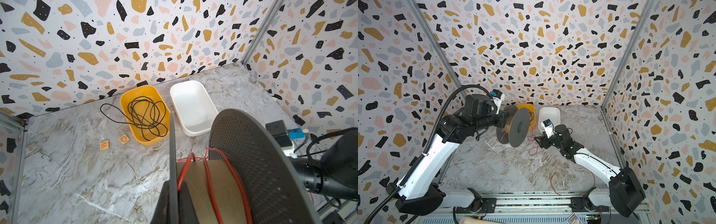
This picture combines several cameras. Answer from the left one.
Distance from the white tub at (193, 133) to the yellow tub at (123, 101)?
32.1 centimetres
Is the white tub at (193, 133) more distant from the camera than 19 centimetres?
yes
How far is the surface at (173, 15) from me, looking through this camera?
45.8 centimetres
